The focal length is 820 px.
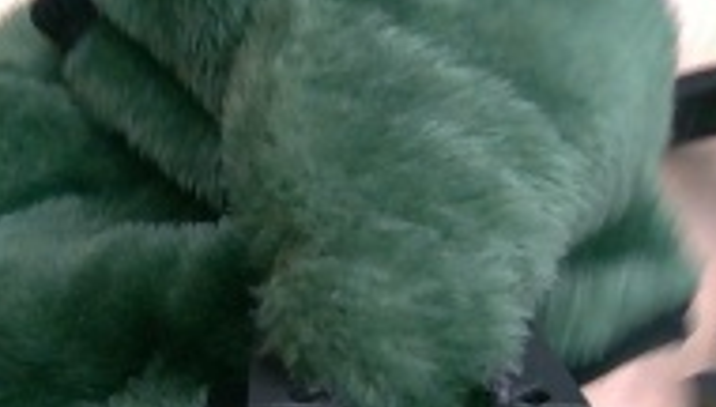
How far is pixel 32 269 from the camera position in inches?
4.37

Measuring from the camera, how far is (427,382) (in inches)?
3.20

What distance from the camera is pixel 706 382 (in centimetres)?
20.3

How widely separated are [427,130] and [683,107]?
0.190 meters

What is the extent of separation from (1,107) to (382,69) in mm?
73

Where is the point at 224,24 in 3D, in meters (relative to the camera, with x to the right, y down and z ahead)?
(-0.017, -0.023, 0.108)

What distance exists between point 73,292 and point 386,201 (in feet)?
0.158

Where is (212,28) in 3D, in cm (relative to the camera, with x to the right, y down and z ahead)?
(-1.9, -2.3, 10.9)

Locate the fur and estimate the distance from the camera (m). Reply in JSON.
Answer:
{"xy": [359, 160], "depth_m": 0.090}

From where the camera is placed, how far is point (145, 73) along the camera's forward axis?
0.127m

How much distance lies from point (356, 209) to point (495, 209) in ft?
0.048

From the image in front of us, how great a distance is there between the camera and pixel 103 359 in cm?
11.0

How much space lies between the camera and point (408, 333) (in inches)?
3.24

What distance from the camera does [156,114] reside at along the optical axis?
126mm

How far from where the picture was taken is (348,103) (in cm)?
9.3
